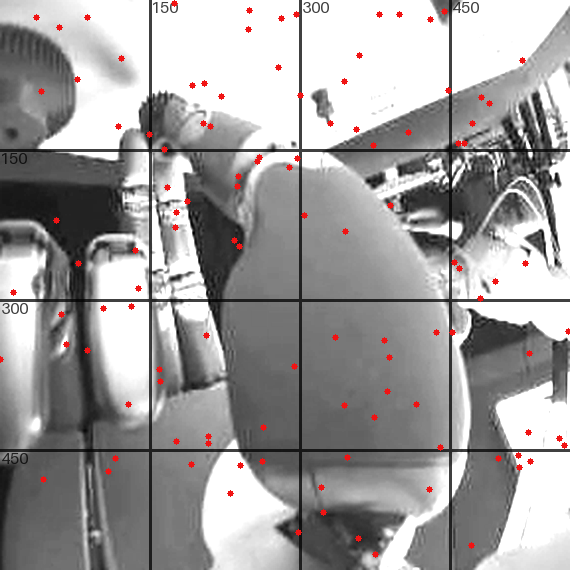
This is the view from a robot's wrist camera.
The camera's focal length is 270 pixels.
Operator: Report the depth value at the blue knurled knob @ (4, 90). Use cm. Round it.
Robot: 4 centimetres
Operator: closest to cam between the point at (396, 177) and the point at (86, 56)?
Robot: The point at (86, 56)
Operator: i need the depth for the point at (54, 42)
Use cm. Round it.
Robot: 5 centimetres
